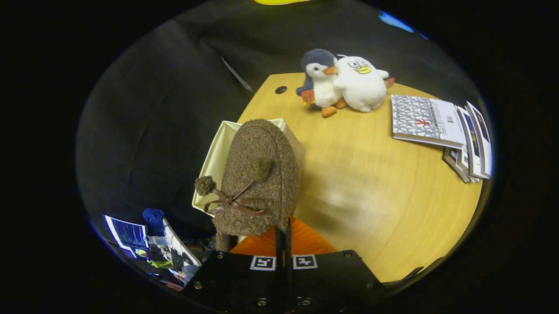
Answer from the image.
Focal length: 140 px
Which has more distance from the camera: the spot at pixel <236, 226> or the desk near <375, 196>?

The desk near <375, 196>

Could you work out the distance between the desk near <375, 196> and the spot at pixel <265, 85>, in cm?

72.1 centimetres

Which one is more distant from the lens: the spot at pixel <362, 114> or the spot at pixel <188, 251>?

The spot at pixel <188, 251>

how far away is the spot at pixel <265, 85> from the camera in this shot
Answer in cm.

63.4 centimetres

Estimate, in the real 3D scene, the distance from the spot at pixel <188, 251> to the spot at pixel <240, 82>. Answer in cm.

128.8 centimetres

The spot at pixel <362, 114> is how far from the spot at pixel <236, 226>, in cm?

45.6 centimetres

